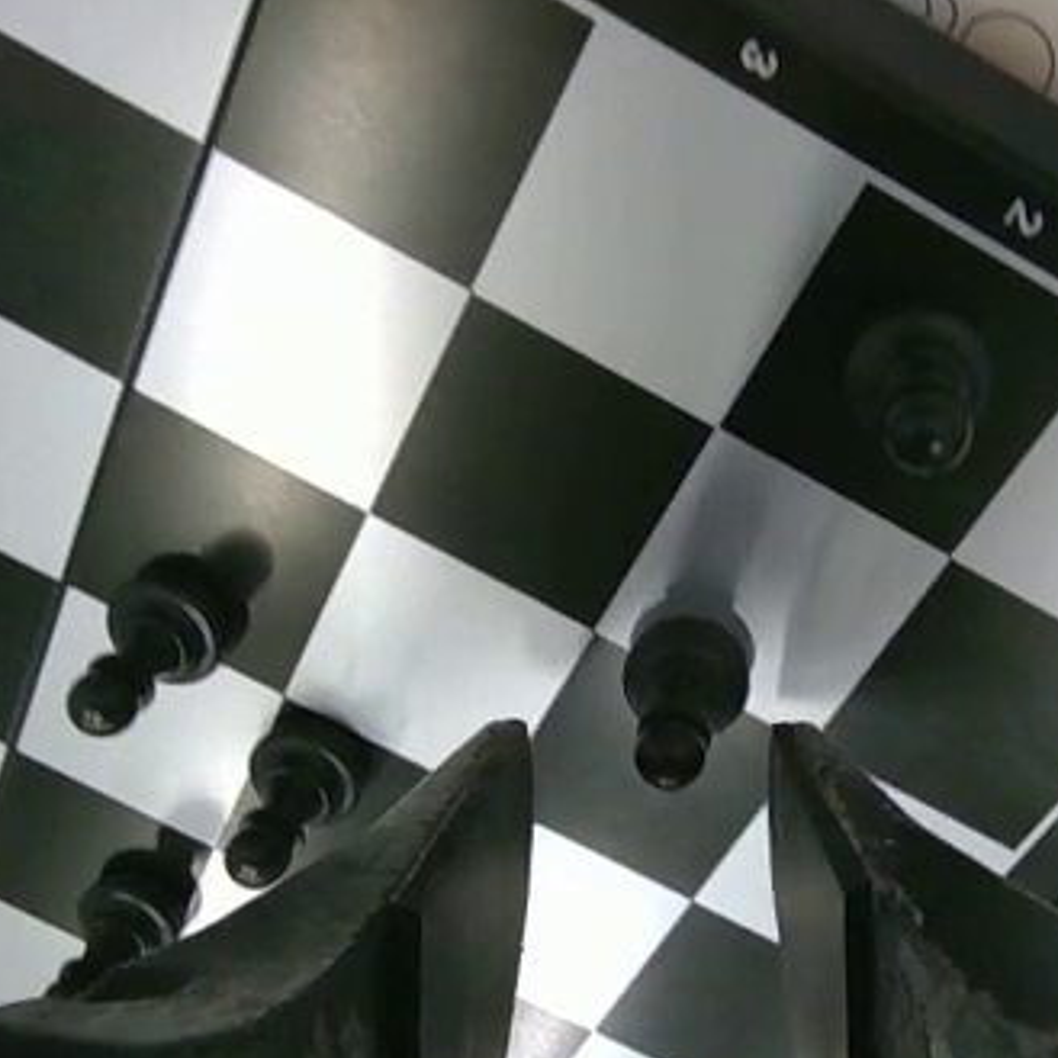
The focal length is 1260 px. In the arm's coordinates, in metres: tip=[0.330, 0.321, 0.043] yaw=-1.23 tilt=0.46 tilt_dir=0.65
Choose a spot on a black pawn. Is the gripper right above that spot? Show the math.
Black pawn: at (689, 664)
Where the gripper would land: (641, 759)
Offset right in the image ≈ 0.005 m
Offset up in the image ≈ 0.010 m
Image right, in the arm's axes = (cos(yaw), sin(yaw)) = (cos(-1.23), sin(-1.23)) = (0.334, -0.942)
Image up, in the arm's axes = (-sin(yaw), cos(yaw)) = (0.942, 0.334)
Move = offset right · image right + offset up · image up = 0.005 · (0.334, -0.942) + 0.010 · (0.942, 0.334) = (0.011, -0.001) m
New position = tip + move = (0.330, 0.321) + (0.011, -0.001) = (0.341, 0.320) m
Distance to move = √(0.011² + (-0.001)²) = 0.011 m
Lined up (within 0.02 m)? 0.011 < 0.02, so yes
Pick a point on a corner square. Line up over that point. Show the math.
Corner square: at (410, 139)
Where the gripper would land: (641, 759)
Offset right in the image ≈ -0.026 m
Offset up in the image ≈ 0.068 m
Image right, in the arm's axes = (cos(yaw), sin(yaw)) = (cos(-1.23), sin(-1.23)) = (0.334, -0.942)
Image up, in the arm's axes = (-sin(yaw), cos(yaw)) = (0.942, 0.334)
Move = offset right · image right + offset up · image up = -0.026 · (0.334, -0.942) + 0.068 · (0.942, 0.334) = (0.055, 0.047) m
New position = tip + move = (0.330, 0.321) + (0.055, 0.047) = (0.385, 0.368) m
Distance to move = √(0.055² + 0.047²) = 0.072 m
Lined up already (within 0.02 m)? 0.072 ≥ 0.02, so no
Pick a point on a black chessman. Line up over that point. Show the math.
Black chessman: at (175, 615)
Where the gripper would land: (641, 759)
Offset right in the image ≈ -0.060 m
Offset up in the image ≈ 0.012 m
Image right, in the arm's axes = (cos(yaw), sin(yaw)) = (cos(-1.23), sin(-1.23)) = (0.334, -0.942)
Image up, in the arm's axes = (-sin(yaw), cos(yaw)) = (0.942, 0.334)
Move = offset right · image right + offset up · image up = -0.060 · (0.334, -0.942) + 0.012 · (0.942, 0.334) = (-0.009, 0.061) m
New position = tip + move = (0.330, 0.321) + (-0.009, 0.061) = (0.321, 0.382) m
Distance to move = √((-0.009)² + 0.061²) = 0.062 m
Lined up already (within 0.02 m)? 0.062 ≥ 0.02, so no
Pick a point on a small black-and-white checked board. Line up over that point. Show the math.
Small black-and-white checked board: at (104, 197)
Where the gripper would land: (641, 759)
Offset right in the image ≈ -0.062 m
Offset up in the image ≈ 0.062 m
Image right, in the arm's axes = (cos(yaw), sin(yaw)) = (cos(-1.23), sin(-1.23)) = (0.334, -0.942)
Image up, in the arm's axes = (-sin(yaw), cos(yaw)) = (0.942, 0.334)
Move = offset right · image right + offset up · image up = -0.062 · (0.334, -0.942) + 0.062 · (0.942, 0.334) = (0.038, 0.079) m
New position = tip + move = (0.330, 0.321) + (0.038, 0.079) = (0.368, 0.400) m
Distance to move = √(0.038² + 0.079²) = 0.088 m
Lined up already (within 0.02 m)? 0.088 ≥ 0.02, so no
